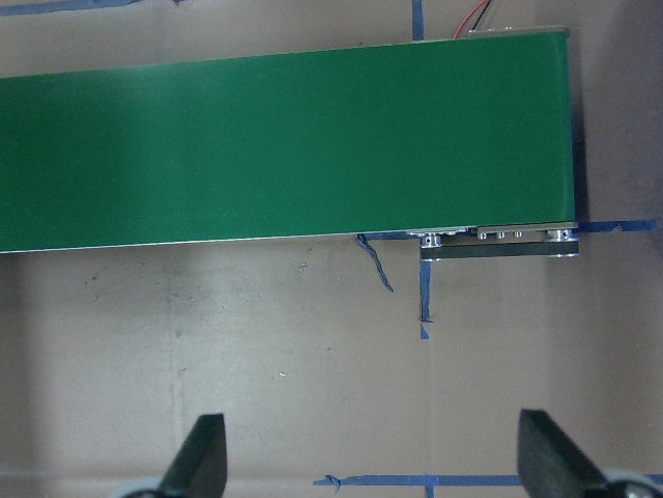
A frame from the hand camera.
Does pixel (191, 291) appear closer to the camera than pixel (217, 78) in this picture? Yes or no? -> No.
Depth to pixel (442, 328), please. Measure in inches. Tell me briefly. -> Relative to the camera, pixel (442, 328) sits at a depth of 18.3 inches.
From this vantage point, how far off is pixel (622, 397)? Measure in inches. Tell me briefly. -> The distance from the camera to pixel (622, 397) is 17.9 inches.
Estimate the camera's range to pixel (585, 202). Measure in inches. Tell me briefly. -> Pixel (585, 202) sits 17.8 inches from the camera.
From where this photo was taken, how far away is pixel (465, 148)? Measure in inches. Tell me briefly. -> The distance between the lens and pixel (465, 148) is 15.3 inches.
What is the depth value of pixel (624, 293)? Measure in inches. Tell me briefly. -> The estimated depth of pixel (624, 293) from the camera is 17.8 inches.
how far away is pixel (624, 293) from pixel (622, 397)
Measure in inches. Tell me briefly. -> The Euclidean distance from pixel (622, 397) to pixel (624, 293) measures 3.9 inches.
